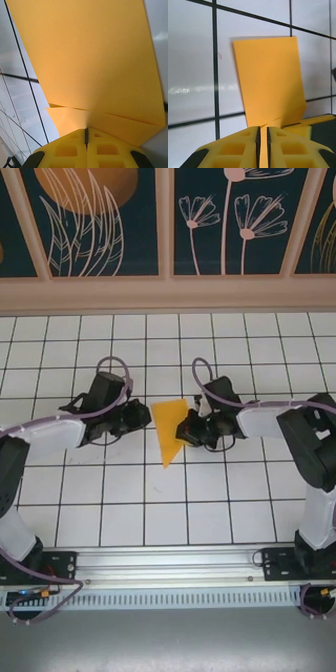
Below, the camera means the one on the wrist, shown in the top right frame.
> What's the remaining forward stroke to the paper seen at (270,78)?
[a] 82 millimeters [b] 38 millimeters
a
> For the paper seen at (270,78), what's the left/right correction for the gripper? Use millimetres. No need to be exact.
8 millimeters to the right
